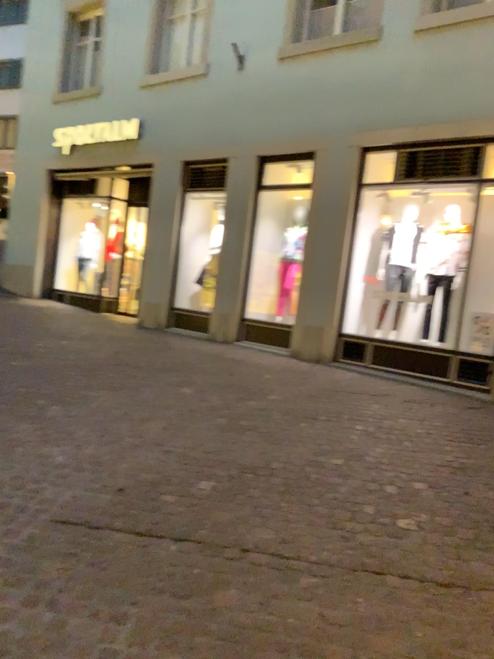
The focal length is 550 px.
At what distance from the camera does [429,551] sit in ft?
8.81

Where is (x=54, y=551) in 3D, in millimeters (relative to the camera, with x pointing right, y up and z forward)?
(-854, -1016, 2451)

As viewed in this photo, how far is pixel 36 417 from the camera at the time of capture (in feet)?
13.1

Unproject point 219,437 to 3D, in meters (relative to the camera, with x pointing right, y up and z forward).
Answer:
(-0.20, -0.83, 3.95)

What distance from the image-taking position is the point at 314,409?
4766mm

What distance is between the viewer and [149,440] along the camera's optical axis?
12.4 ft

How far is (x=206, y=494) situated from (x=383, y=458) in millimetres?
1347

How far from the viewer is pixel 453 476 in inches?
140

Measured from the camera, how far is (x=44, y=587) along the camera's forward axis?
220 centimetres

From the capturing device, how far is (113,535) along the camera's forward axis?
260cm

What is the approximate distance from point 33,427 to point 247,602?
2.22 m

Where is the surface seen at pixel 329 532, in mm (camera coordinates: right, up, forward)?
(421, -1065, 2787)

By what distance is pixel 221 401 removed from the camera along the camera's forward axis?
4.83 m

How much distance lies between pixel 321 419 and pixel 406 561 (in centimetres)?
194

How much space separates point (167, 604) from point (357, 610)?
76cm

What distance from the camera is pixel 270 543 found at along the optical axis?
2.65m

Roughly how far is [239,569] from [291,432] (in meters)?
1.79
